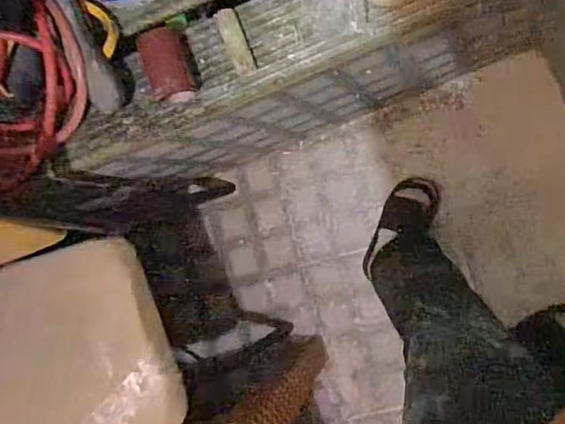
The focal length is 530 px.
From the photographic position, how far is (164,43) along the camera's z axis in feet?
2.843

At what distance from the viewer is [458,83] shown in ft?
3.890

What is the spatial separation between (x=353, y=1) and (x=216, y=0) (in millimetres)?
242

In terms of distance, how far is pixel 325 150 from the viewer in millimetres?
1320

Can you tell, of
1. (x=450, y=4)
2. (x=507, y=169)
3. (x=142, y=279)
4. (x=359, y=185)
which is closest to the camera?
(x=450, y=4)

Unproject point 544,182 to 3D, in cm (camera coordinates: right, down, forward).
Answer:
(61.0, -6.7, 115.5)

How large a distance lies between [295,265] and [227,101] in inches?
24.98

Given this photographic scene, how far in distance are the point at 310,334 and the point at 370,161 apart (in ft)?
1.501

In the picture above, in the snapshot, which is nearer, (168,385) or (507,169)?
(168,385)

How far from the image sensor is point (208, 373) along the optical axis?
1.160m

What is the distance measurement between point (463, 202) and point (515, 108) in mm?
251

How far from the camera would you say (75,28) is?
2.740 ft

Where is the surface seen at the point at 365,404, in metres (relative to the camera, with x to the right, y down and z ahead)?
(0.211, 0.469, 1.334)

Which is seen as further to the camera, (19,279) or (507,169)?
(507,169)

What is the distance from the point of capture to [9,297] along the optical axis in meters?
1.055

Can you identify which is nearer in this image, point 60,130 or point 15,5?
point 15,5

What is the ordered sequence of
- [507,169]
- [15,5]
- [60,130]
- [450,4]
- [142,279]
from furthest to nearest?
1. [507,169]
2. [142,279]
3. [60,130]
4. [15,5]
5. [450,4]

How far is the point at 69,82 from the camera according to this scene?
0.866 metres

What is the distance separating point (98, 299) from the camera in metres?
1.141

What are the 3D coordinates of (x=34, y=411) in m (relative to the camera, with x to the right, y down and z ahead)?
(-0.435, 0.355, 1.089)

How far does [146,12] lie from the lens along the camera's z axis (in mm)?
862

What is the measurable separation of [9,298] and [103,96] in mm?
432

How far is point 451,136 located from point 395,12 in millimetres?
564
